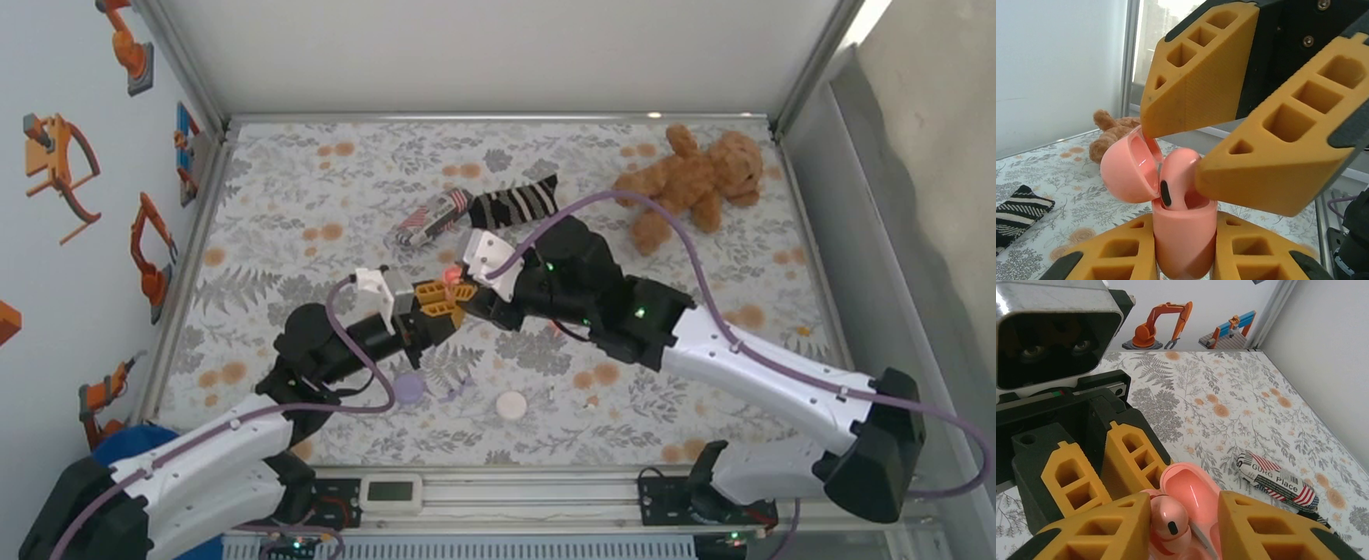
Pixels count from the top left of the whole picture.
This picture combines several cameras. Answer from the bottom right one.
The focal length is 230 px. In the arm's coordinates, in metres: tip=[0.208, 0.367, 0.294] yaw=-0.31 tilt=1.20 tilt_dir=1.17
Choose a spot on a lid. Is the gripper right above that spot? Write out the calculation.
Lid: at (1191, 493)
Where the gripper would land: (1184, 504)
Gap right in the picture ≈ 0.005 m
Gap up in the picture ≈ 0.008 m
Picture right, in the arm's axes = (cos(yaw), sin(yaw)) = (cos(-0.31), sin(-0.31)) = (0.952, -0.305)
Picture up, in the arm's axes = (-sin(yaw), cos(yaw)) = (0.305, 0.952)
Move = gap right * picture right + gap up * picture up = 0.005 * (0.952, -0.305) + 0.008 * (0.305, 0.952) = (0.007, 0.006) m
New position = tip + move = (0.208, 0.367) + (0.007, 0.006) = (0.215, 0.373) m
Distance to move = sqrt(0.007^2 + 0.006^2) = 0.009 m
Lined up (within 0.02 m)? 0.009 < 0.02, so yes
